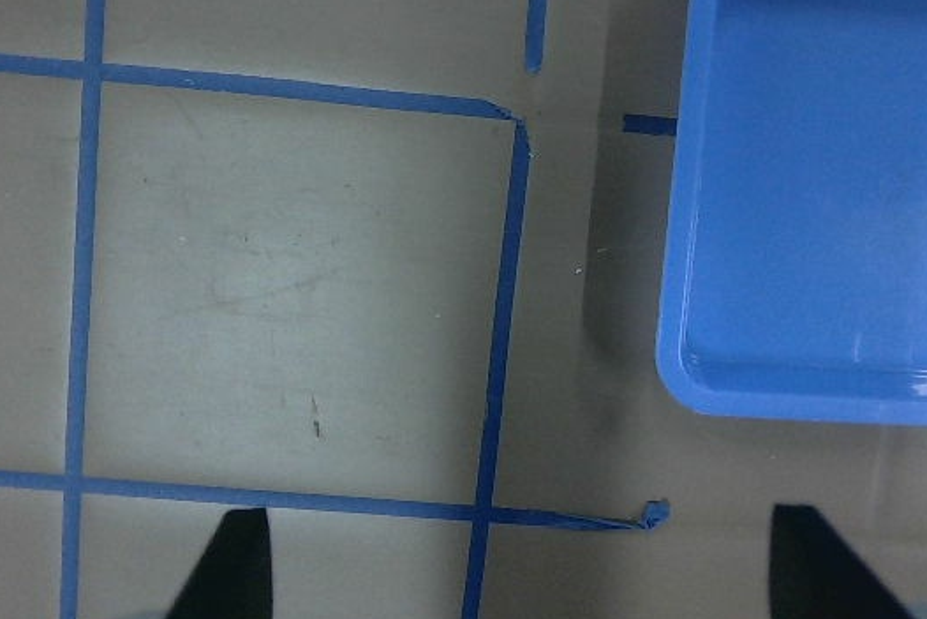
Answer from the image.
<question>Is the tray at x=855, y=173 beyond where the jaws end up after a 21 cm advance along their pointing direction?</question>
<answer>yep</answer>
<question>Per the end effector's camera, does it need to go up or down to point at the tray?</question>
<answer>up</answer>
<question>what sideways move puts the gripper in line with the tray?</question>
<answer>right: 21.2 cm</answer>
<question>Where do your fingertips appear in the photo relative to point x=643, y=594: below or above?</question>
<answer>above</answer>
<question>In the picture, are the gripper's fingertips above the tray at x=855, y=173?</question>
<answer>nope</answer>
